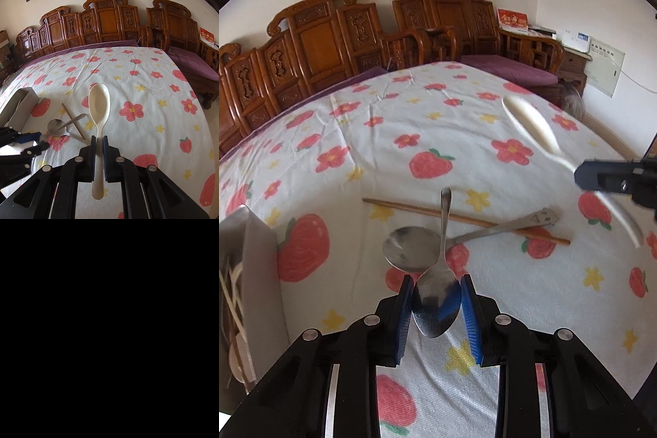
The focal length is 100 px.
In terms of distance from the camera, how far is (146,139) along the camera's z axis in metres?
0.186

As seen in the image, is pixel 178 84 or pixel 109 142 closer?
pixel 109 142

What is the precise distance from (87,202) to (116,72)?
1.193ft

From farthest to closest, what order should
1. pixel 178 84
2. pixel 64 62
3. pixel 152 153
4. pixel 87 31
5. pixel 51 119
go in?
pixel 87 31, pixel 64 62, pixel 178 84, pixel 51 119, pixel 152 153

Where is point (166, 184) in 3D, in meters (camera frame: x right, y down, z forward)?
(0.040, 0.050, 0.048)

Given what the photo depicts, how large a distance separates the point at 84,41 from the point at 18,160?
133.5cm

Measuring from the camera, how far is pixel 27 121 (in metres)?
0.246

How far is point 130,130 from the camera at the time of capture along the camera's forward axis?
0.667ft

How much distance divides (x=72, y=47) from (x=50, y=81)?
3.184 ft

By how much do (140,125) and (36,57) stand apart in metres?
1.811

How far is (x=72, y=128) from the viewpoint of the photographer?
0.719 feet

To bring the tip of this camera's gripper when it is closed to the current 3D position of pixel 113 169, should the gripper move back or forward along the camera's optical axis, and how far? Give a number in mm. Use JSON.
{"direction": "back", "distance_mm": 56}

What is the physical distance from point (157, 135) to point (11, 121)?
36.8 cm

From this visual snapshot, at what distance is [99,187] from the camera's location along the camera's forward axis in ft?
0.291

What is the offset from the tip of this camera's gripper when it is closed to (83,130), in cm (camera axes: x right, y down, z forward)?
(-4.3, 0.3, 8.6)

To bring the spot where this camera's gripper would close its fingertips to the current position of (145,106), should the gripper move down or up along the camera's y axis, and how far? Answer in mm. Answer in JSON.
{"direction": "up", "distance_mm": 48}

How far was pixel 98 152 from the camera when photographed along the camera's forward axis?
11.0cm

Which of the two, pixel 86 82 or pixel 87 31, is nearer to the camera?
pixel 86 82

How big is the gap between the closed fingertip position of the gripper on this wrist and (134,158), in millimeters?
82

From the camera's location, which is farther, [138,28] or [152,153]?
[138,28]

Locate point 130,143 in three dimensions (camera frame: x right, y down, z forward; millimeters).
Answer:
(40, 63, 186)

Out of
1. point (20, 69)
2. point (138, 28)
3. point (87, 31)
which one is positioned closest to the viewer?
point (138, 28)

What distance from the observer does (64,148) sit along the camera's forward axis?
18.8cm

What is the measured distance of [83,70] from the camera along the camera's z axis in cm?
38.3

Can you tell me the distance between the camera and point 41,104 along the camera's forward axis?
11.27 inches

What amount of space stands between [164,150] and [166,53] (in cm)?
69.3

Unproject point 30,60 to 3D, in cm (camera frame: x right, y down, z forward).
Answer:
(-132.2, -87.8, 124.9)
